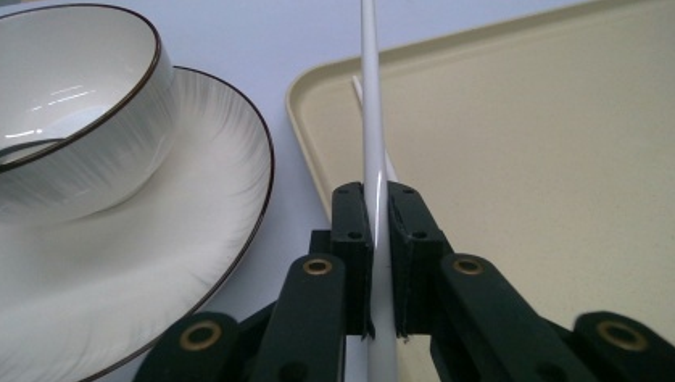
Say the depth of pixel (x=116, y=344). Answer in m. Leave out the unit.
0.136

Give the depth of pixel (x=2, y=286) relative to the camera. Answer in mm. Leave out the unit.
158

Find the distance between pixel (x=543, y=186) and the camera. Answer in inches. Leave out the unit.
7.3

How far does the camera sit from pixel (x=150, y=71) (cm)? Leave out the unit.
13.9

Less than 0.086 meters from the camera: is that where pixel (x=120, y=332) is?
No.

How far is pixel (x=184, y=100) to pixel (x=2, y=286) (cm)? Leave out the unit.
12.5

